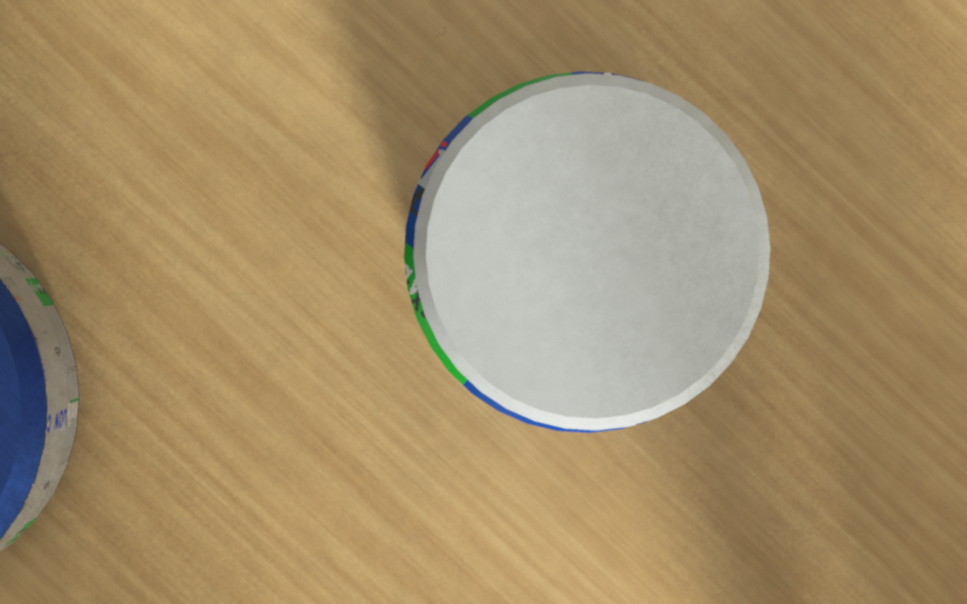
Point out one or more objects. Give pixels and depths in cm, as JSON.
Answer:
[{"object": "jar", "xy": [586, 251], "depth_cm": 24.9}]

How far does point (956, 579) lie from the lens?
0.363 meters

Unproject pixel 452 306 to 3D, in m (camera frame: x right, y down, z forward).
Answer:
(-0.005, 0.001, 0.250)

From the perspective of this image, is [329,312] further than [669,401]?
Yes

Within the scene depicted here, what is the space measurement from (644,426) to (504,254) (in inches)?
4.84

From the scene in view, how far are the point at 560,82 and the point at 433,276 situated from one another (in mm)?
36

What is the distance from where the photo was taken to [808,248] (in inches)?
14.22

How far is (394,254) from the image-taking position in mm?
361

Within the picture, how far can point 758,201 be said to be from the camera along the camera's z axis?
25.0cm

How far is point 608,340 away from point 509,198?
0.027m

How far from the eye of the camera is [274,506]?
0.363 m

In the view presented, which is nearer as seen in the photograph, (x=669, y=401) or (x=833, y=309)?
(x=669, y=401)

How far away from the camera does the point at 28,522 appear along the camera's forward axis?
0.351m

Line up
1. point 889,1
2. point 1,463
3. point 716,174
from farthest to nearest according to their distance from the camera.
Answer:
point 889,1 → point 1,463 → point 716,174

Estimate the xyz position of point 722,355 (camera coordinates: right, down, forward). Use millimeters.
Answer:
(37, 8, 250)

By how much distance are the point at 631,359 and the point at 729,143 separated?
0.037 meters

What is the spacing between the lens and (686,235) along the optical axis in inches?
9.81

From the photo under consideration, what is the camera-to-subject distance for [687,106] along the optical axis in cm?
25.0
